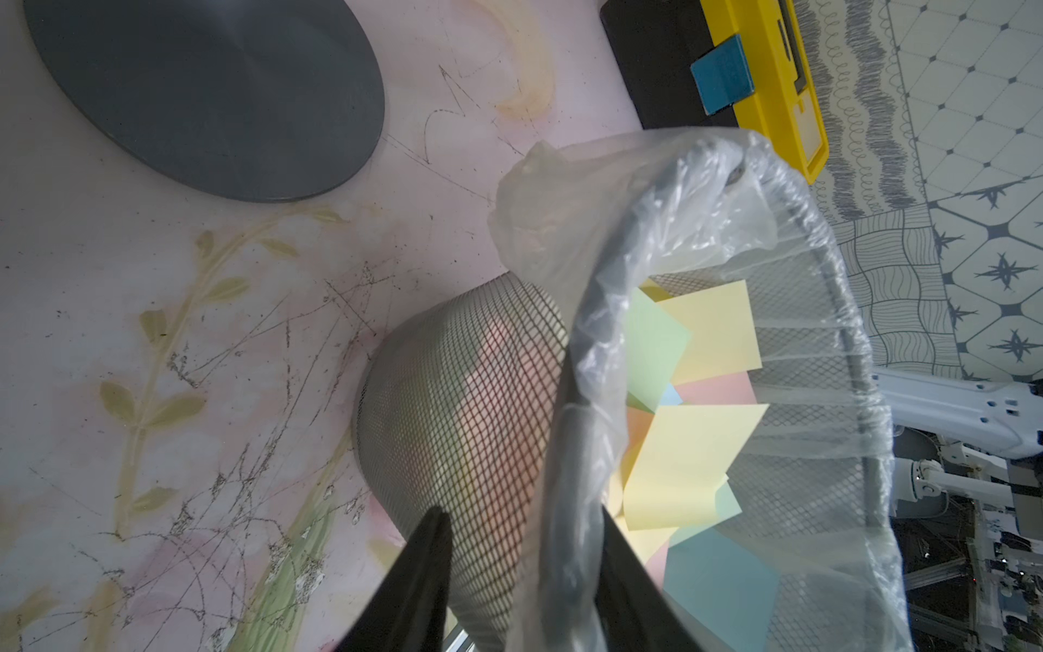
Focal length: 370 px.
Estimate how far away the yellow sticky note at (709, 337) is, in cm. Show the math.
True span ~ 5.1 cm
Edge pixels: (700, 291), (717, 375)
Apparent span = sqrt((717 - 700)**2 + (375 - 291)**2) = 86 px
Distance = focal length * true span / apparent span = 370 * 5.1 / 86 = 21.9 cm
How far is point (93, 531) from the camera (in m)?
0.208
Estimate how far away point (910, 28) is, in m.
0.473
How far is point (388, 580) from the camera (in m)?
0.069
